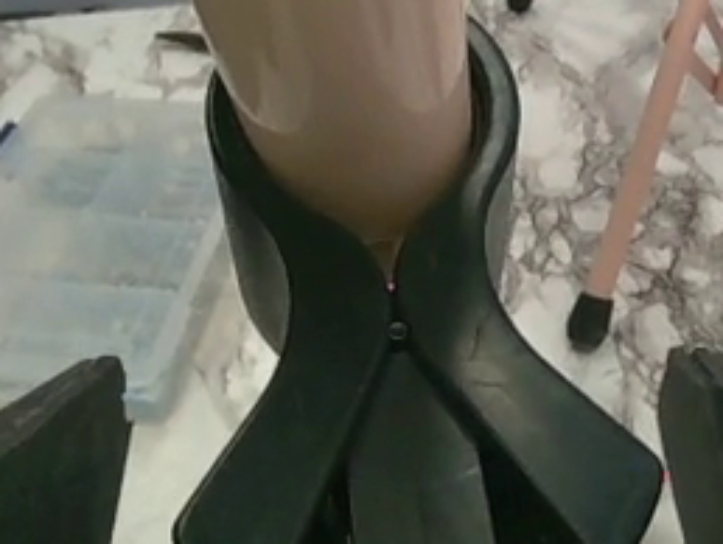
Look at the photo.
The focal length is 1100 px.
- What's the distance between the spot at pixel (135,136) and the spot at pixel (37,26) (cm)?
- 22.7 centimeters
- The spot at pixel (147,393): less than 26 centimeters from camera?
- nope
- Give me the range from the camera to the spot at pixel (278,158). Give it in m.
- 0.144 meters
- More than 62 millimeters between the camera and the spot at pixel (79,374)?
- yep
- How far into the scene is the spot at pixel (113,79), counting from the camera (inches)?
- 28.9 inches
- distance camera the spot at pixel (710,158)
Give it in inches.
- 25.0 inches
